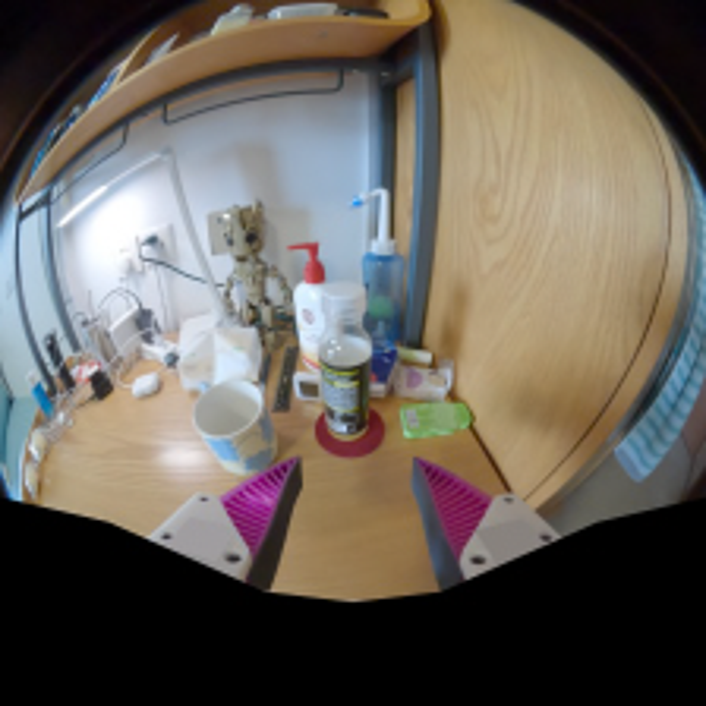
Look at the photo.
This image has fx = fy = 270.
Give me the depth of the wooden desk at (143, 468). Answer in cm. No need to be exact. around 26cm
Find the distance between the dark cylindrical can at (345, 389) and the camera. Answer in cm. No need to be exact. around 26cm
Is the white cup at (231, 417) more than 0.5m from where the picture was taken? no
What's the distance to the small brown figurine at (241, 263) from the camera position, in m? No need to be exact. around 0.38m
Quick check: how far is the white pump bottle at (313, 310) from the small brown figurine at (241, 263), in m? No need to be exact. around 0.15m
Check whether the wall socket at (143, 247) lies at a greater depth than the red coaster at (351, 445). yes
